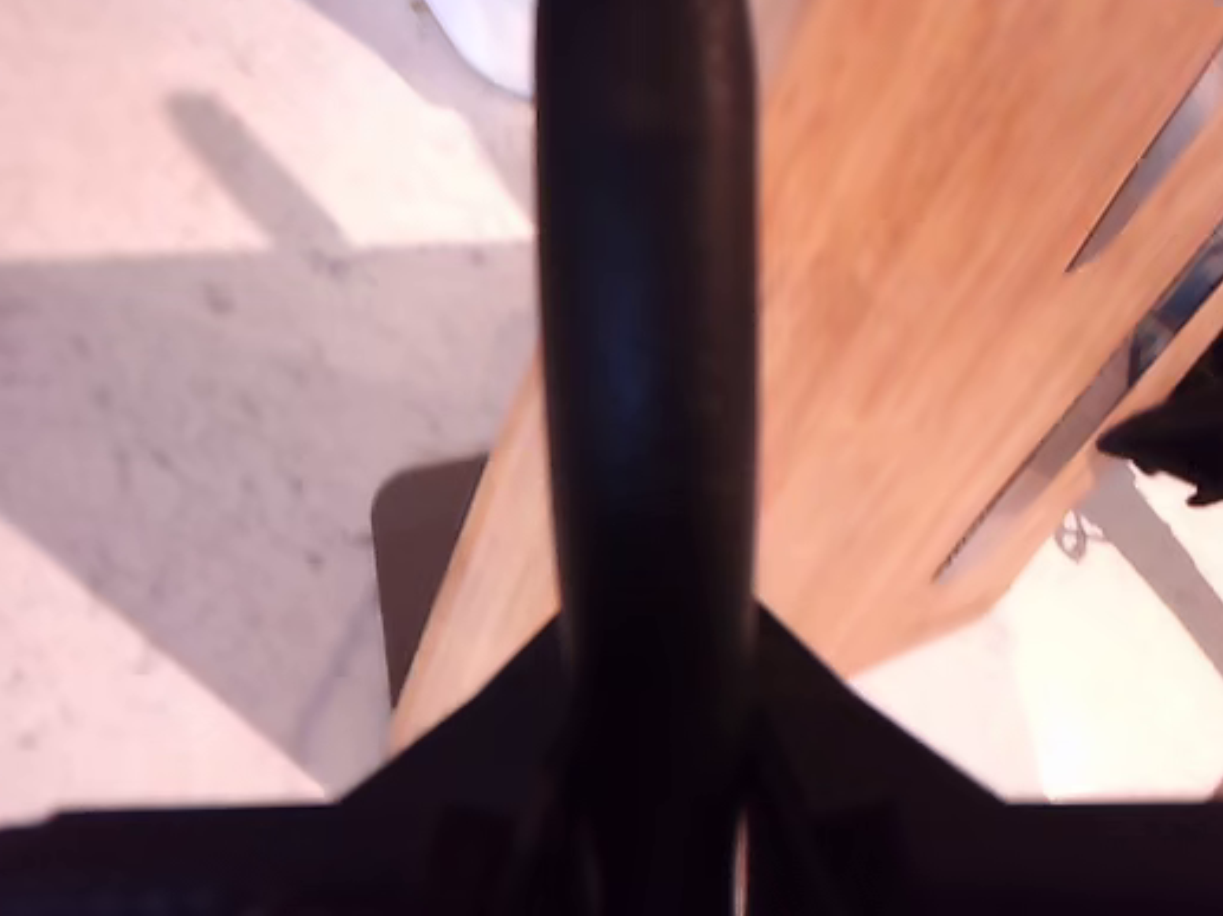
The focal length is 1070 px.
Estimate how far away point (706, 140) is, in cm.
7.3
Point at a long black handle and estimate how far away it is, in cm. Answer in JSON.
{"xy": [642, 50], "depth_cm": 7.2}
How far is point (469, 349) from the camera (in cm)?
42.1
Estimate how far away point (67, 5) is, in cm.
41.3
